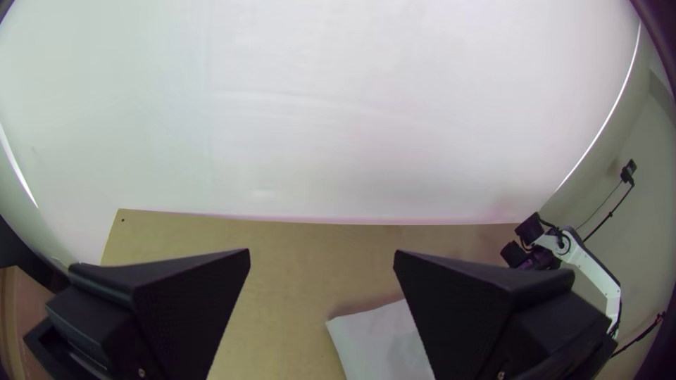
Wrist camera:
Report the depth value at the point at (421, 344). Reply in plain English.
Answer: The distance from the camera to the point at (421, 344) comes out to 34.6 cm.
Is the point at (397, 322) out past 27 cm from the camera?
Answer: yes
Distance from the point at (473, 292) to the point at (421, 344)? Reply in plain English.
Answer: distance from the point at (421, 344) to the point at (473, 292) is roughly 40.5 cm
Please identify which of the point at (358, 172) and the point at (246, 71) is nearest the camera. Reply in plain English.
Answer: The nearer to the camera, of the point at (358, 172) and the point at (246, 71), is the point at (246, 71).
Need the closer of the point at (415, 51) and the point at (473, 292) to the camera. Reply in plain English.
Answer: Between the point at (473, 292) and the point at (415, 51), the nearer to the camera turns out to be the point at (473, 292).
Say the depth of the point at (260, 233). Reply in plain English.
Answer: The point at (260, 233) sits 43.4 cm from the camera.
